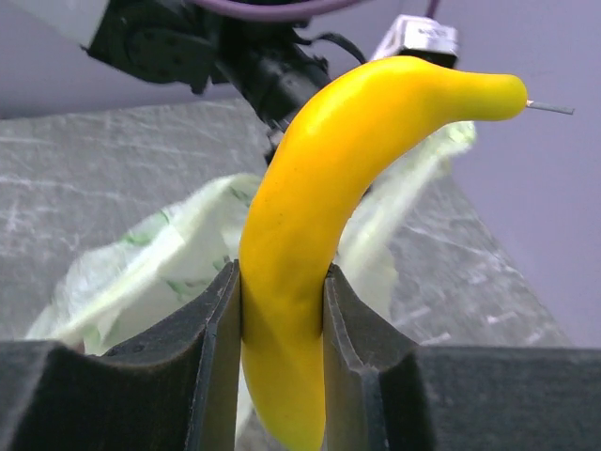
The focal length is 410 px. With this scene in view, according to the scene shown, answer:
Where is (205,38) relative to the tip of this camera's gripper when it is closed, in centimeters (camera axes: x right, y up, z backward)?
(-5.8, 14.2, -11.9)

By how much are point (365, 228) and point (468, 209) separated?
0.500 metres

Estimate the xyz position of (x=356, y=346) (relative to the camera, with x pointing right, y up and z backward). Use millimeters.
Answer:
(11, -23, -77)

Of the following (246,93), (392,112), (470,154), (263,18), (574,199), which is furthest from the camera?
(470,154)

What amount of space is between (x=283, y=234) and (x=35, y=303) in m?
0.458

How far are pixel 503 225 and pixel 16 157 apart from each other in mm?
722

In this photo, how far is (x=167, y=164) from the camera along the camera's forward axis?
614 millimetres

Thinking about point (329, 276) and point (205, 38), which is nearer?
point (329, 276)

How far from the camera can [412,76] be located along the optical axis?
11.9 centimetres

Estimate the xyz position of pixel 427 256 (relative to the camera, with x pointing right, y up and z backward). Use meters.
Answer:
(0.184, -0.044, -0.587)

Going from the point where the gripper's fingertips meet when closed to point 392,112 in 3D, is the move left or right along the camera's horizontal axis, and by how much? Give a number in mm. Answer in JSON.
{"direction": "right", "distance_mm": 32}

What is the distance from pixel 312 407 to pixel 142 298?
131 millimetres

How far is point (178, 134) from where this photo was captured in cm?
65.5

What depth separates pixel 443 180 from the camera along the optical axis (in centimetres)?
69.0

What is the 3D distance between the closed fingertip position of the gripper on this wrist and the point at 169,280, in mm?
114

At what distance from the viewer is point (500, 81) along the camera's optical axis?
131 mm

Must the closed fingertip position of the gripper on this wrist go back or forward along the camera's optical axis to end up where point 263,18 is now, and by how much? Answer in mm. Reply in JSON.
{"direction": "forward", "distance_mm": 111}

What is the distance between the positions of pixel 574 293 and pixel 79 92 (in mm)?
796

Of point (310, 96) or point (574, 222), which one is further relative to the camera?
point (574, 222)

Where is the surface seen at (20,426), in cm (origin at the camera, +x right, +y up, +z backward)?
(-2.1, -1.5, -3.1)

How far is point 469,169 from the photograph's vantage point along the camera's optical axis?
0.661 meters

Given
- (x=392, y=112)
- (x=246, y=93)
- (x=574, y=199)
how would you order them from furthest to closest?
1. (x=574, y=199)
2. (x=246, y=93)
3. (x=392, y=112)

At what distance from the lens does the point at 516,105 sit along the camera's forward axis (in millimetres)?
134

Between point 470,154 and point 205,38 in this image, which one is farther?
point 470,154

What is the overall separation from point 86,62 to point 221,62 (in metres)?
0.452

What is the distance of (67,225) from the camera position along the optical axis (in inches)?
20.65

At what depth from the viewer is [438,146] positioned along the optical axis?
0.719 ft
